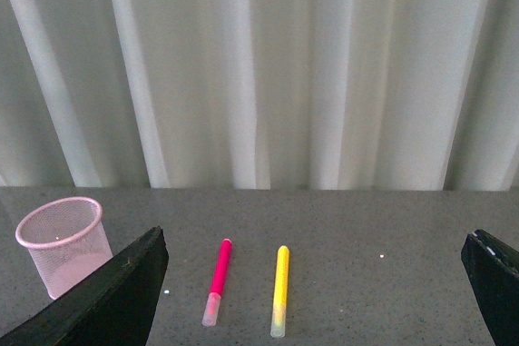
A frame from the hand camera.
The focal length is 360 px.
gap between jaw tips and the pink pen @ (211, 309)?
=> approx. 14.4 inches
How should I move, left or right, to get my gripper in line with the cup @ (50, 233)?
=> left
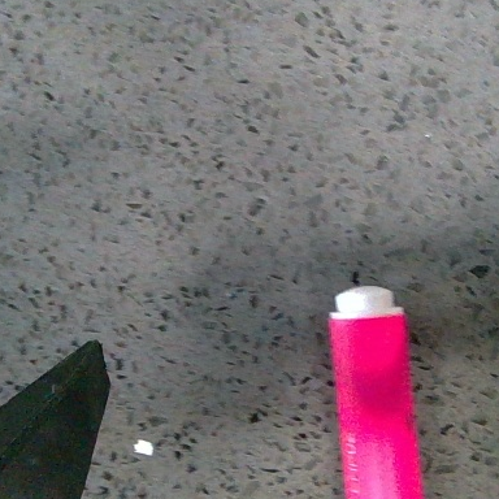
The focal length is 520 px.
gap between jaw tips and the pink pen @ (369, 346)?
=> approx. 0.5 inches
